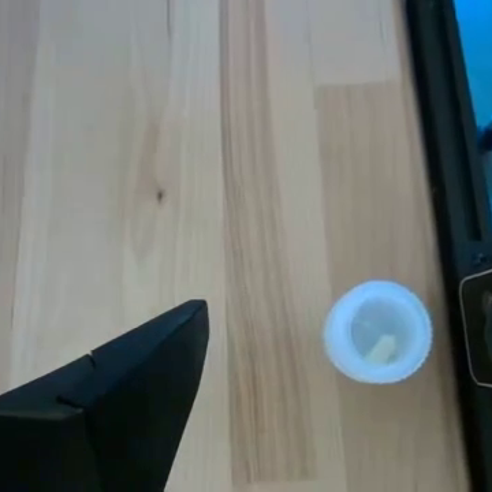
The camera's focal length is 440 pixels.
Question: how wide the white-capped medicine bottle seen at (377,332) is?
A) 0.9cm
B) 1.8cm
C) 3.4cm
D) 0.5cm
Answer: C) 3.4cm

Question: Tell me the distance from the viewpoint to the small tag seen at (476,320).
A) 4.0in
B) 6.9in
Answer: B) 6.9in

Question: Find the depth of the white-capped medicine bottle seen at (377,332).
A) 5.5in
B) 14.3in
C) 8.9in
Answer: A) 5.5in

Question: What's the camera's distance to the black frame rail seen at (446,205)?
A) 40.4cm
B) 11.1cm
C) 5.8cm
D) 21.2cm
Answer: D) 21.2cm

